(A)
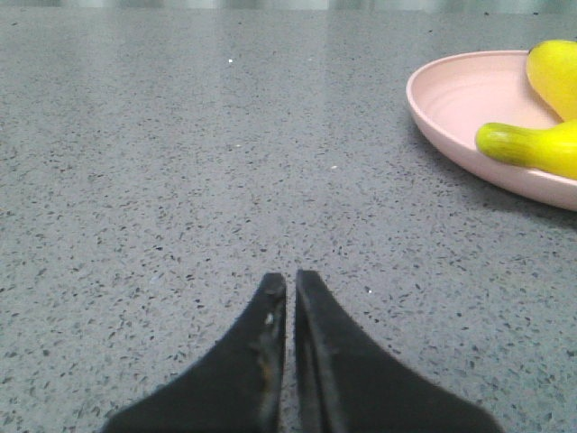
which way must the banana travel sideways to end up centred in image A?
left
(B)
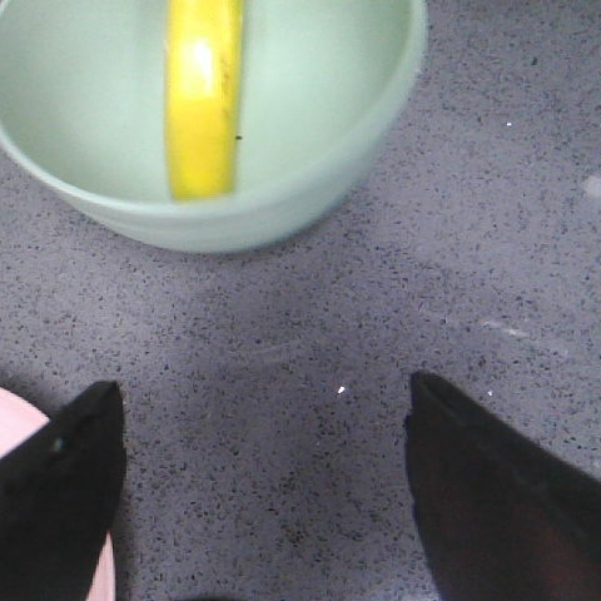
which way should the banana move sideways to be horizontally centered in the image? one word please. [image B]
right
